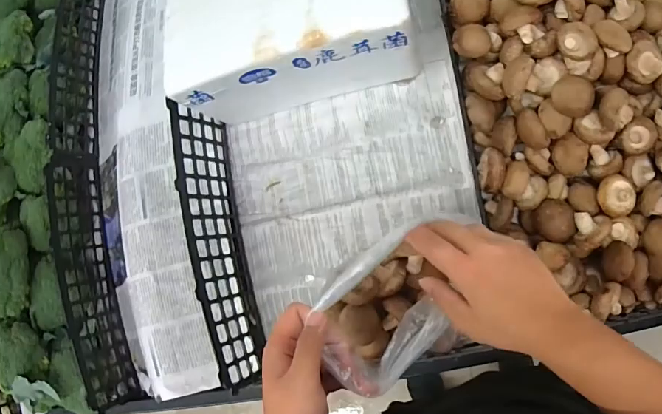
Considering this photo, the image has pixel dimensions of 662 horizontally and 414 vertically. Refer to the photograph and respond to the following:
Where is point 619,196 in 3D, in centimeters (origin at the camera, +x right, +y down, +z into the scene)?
(31.5, -2.0, 43.4)

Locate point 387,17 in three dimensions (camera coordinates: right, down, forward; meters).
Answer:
(0.042, -0.181, 0.406)

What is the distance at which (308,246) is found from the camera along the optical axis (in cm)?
58.8

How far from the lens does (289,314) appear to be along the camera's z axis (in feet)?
1.186

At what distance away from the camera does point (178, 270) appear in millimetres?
591

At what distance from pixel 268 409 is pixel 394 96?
15.95 inches

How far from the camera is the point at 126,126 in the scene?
63.3cm

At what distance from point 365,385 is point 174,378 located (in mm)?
338

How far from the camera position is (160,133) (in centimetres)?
62.6

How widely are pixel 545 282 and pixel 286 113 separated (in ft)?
1.378

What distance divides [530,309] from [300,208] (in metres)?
0.355

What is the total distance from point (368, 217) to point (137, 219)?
1.068ft

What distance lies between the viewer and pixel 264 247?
0.607 metres

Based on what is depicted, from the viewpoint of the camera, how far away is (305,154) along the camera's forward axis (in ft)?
1.984

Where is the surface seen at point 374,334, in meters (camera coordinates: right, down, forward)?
(0.046, 0.138, 0.484)

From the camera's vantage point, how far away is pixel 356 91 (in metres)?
0.585

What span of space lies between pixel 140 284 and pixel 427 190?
0.404 metres

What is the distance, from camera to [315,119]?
1.979 feet
